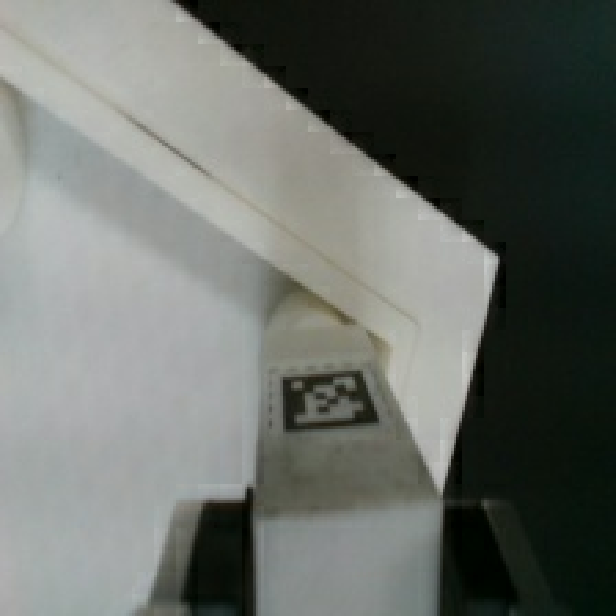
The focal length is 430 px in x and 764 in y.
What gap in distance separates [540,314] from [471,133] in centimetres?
5.1

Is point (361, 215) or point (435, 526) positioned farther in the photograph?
point (361, 215)

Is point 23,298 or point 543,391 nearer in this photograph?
point 23,298

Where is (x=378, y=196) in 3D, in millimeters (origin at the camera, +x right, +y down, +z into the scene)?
(20, -18, 131)

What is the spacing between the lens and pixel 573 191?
17.1cm

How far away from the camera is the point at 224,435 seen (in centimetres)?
15.9

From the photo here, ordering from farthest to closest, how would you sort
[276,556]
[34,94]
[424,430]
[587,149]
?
[587,149] → [424,430] → [34,94] → [276,556]

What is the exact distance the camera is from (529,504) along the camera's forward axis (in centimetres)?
18.3

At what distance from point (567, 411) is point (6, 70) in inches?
8.14

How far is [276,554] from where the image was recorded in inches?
2.56

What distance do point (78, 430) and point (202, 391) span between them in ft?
0.139

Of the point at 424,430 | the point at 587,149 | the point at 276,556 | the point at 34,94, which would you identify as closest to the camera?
the point at 276,556

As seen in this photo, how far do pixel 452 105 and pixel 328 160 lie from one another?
0.060 meters

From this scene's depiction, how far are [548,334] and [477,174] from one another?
0.049 m

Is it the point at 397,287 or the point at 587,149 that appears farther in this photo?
the point at 587,149

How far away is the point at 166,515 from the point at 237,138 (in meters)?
0.085

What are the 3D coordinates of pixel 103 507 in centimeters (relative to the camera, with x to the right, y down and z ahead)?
(-7.4, 4.1, 15.5)

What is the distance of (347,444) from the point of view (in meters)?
0.077

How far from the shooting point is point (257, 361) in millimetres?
157

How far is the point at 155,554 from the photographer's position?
0.160 m

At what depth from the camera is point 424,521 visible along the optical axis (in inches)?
2.64

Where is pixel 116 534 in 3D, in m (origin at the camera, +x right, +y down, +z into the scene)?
(-0.070, 0.047, 0.157)

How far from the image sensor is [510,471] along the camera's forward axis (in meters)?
0.180
